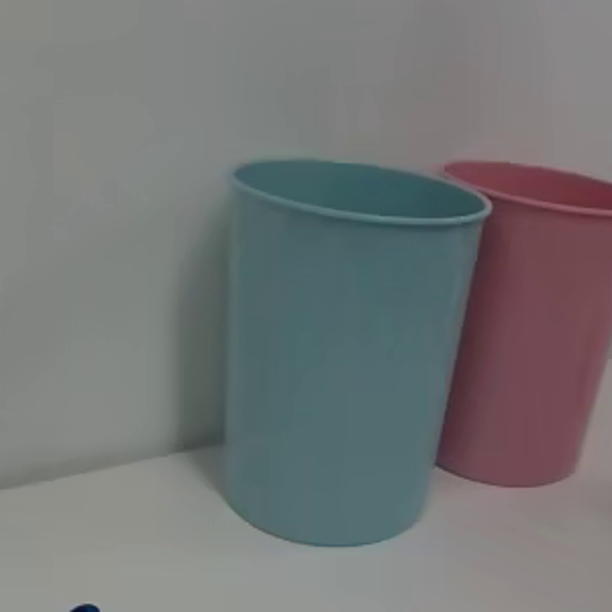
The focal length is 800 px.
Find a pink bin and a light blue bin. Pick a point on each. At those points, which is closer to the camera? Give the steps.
Pink bin: at (553, 272), depth ≈ 54.7 cm
Light blue bin: at (345, 321), depth ≈ 45.0 cm
Compare the depths: 45.0 < 54.7
Answer: light blue bin
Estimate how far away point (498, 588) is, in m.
0.50
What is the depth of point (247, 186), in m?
0.46
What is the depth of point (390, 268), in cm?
44.0
